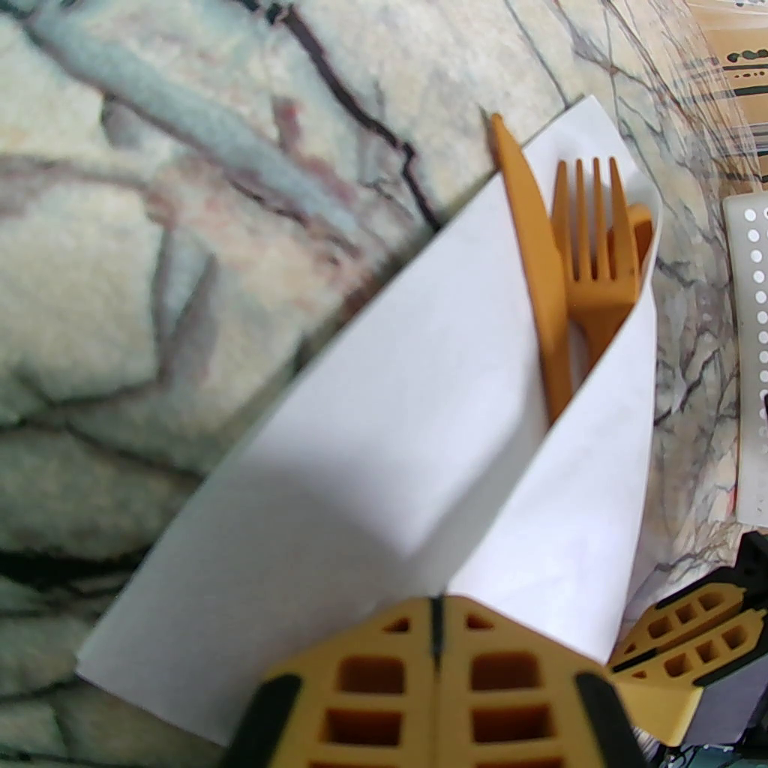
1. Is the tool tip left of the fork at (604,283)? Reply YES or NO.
YES.
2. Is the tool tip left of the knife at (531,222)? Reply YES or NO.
YES.
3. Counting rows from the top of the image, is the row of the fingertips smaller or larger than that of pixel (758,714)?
Smaller.
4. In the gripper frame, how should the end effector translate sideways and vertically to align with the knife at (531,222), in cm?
2.9 cm to the right; 6.2 cm up.
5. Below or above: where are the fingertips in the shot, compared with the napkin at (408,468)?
Below.
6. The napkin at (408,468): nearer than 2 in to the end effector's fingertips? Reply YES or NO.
YES.
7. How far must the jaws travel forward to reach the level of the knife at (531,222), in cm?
5.2 cm.
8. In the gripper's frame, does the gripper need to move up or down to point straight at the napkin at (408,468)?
Up.
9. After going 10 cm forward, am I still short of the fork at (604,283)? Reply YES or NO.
NO.
